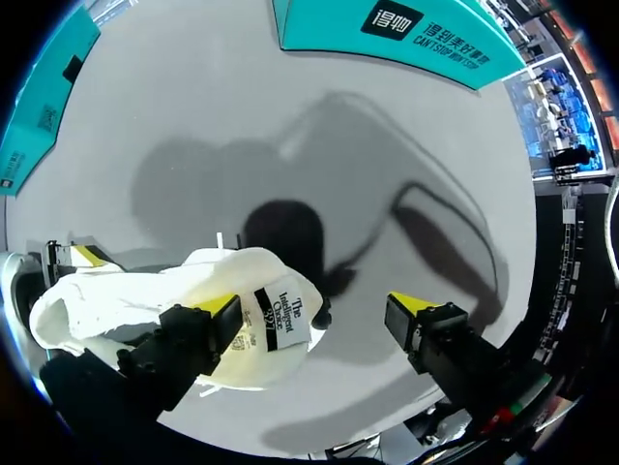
the depth at the surface at column 316, row 226? Use centimetres. Return JSON. Answer: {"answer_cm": 18.3}
Has the surface at column 171, row 127 got more than 30 cm of space between it and the camera? Return JSON. Answer: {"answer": false}
In this picture, how far from the camera is the surface at column 271, row 82? Use centimetres. Return JSON. Answer: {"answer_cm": 16.9}
The surface at column 156, row 119 is how far from the camera? Use centimetres. Return JSON. Answer: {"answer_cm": 14.6}
Find the distance between the surface at column 478, row 292 and the camera. Use centimetres. Return JSON. Answer: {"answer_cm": 23.7}
Camera distance of the surface at column 441, row 194? Use centimetres. Return JSON. Answer: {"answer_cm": 21.2}
